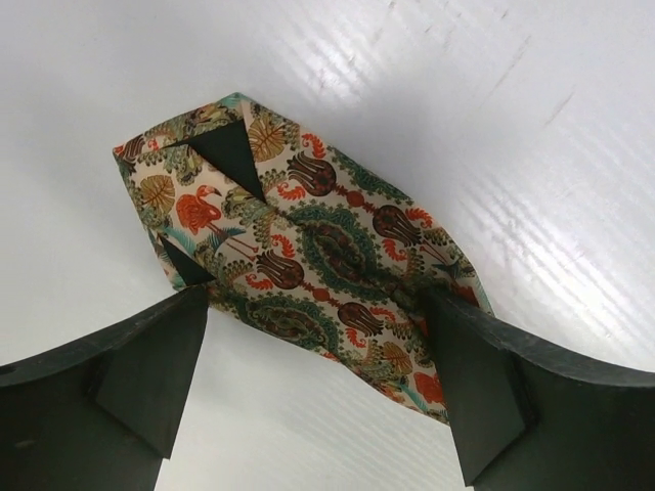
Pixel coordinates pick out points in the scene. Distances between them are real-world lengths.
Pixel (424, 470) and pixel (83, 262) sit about 16.7 centimetres from each other.
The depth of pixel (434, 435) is 16.7 centimetres.
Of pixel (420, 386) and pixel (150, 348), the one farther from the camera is pixel (420, 386).
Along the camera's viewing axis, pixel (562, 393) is 6.3 centimetres out.
